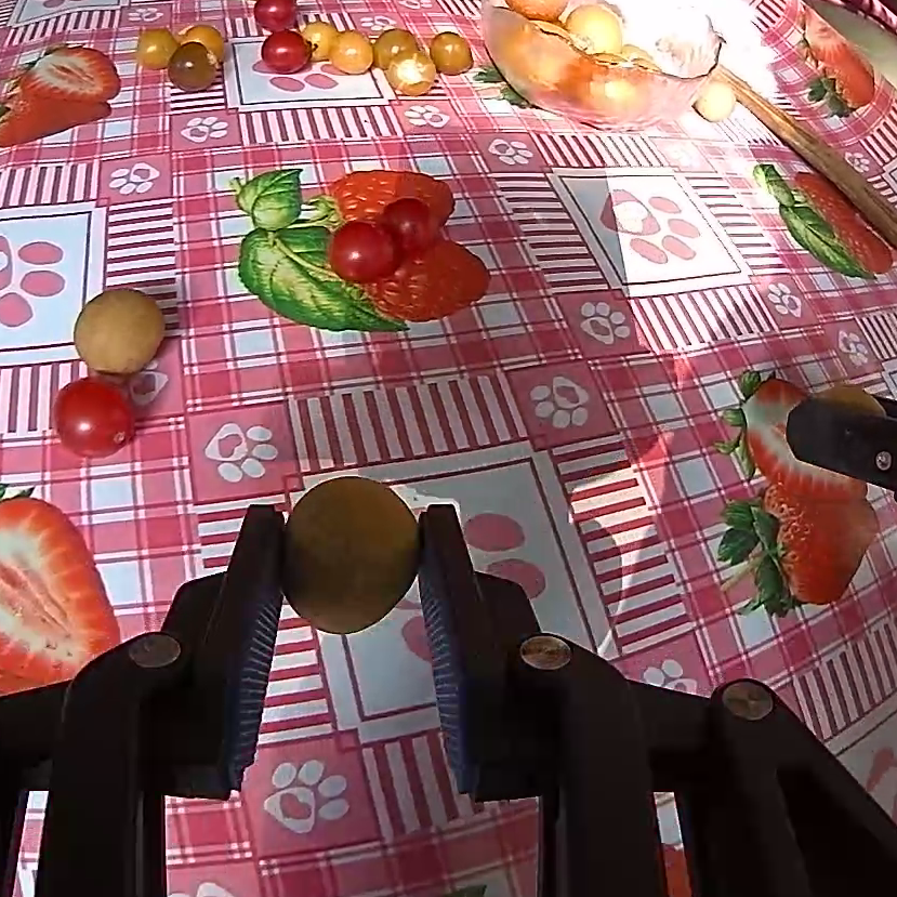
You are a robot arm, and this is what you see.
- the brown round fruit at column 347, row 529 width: 22 millimetres
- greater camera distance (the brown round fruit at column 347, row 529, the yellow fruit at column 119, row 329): The yellow fruit
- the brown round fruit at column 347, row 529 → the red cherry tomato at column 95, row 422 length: 89 millimetres
